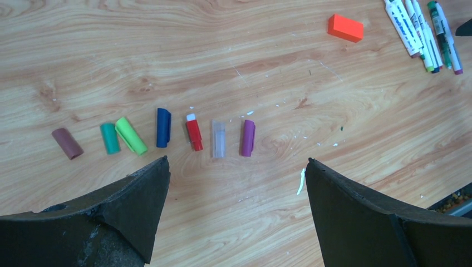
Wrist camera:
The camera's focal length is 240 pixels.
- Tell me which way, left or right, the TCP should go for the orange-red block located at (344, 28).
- right
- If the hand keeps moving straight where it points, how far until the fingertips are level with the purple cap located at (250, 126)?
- around 4.1 inches
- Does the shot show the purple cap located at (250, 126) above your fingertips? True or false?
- true
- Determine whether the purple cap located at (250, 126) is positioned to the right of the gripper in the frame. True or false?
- true
